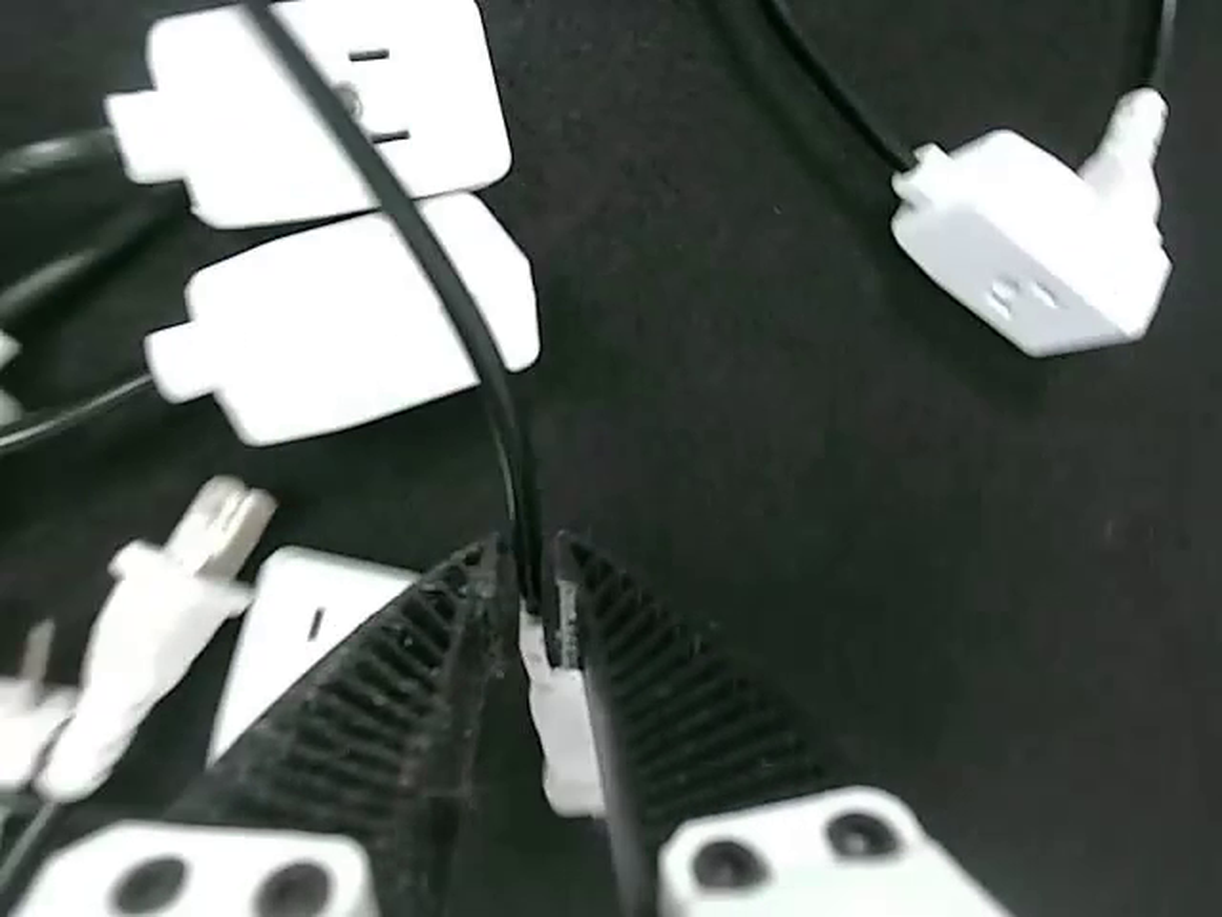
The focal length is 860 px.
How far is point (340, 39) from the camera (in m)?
0.130
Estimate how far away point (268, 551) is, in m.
0.155
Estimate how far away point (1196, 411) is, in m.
0.216
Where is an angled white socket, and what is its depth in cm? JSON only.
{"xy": [1041, 237], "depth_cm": 16.9}
